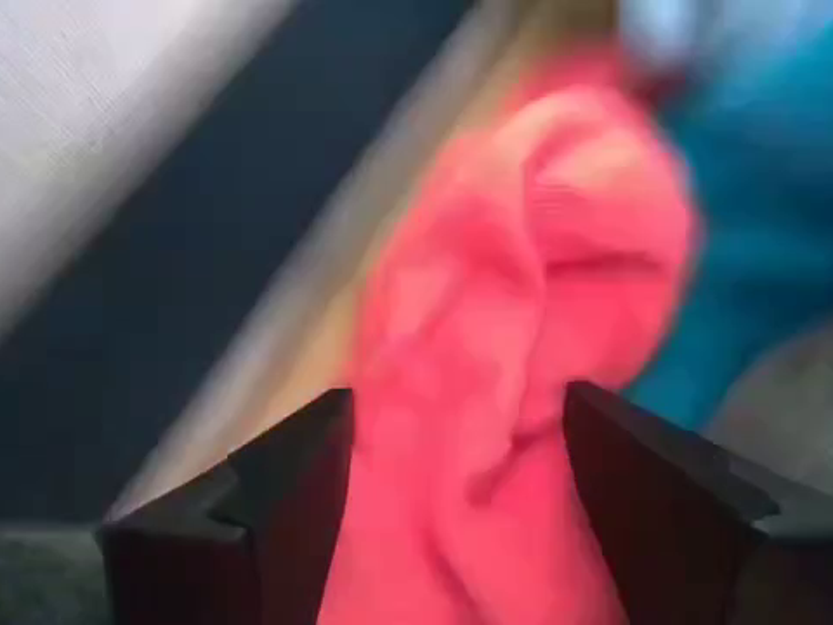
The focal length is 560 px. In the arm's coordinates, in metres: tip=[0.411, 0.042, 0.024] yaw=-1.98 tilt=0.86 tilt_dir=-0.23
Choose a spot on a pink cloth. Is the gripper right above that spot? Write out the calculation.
Pink cloth: at (524, 283)
Where the gripper would land: (464, 417)
Gap right in the image: about 0.013 m
Gap up in the image: about 0.024 m
Image right, in the arm's axes = (cos(yaw), sin(yaw)) = (cos(-1.98), sin(-1.98)) = (-0.398, -0.917)
Image up, in the arm's axes = (-sin(yaw), cos(yaw)) = (0.917, -0.398)
Move = gap right * image right + gap up * image up = 0.013 * (-0.398, -0.917) + 0.024 * (0.917, -0.398) = (0.017, -0.021) m
Target = tip + move = (0.411, 0.042) + (0.017, -0.021) = (0.428, 0.021) m
Distance to move = sqrt(0.017^2 + (-0.021)^2) = 0.027 m
Lined up (within 0.02 m)? 0.027 >= 0.02, so no
